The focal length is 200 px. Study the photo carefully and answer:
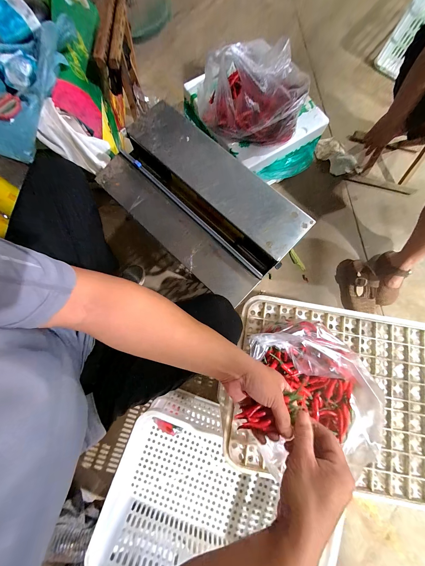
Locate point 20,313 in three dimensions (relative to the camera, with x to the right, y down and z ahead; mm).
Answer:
(-199, 31, 206)

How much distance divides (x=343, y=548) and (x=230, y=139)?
4.570 feet

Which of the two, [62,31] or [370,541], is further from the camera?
[370,541]

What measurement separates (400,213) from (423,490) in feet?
3.61

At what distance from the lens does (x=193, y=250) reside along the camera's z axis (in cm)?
47.0

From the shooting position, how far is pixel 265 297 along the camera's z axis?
1.702 feet

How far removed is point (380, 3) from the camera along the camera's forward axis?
1130mm

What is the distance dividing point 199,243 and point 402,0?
6.403 feet

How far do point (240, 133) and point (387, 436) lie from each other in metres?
0.93

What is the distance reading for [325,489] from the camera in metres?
0.23

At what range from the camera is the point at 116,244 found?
886mm

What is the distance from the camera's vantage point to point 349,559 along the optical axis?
64.3 cm

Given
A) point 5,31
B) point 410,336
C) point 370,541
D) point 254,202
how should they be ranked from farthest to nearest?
point 370,541, point 5,31, point 410,336, point 254,202

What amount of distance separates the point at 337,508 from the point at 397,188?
1182mm

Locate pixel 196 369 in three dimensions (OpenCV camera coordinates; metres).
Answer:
(-0.024, 0.133, 0.304)

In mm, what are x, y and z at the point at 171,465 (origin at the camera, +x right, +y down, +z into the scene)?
(-152, 678, 735)

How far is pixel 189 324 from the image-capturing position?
0.29 meters

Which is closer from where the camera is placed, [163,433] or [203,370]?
[203,370]

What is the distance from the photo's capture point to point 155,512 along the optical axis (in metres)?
0.68

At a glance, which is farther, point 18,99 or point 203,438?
point 203,438

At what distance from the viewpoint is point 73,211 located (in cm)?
78.9

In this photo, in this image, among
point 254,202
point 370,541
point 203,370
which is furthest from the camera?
point 370,541

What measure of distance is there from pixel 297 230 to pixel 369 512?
3.326ft
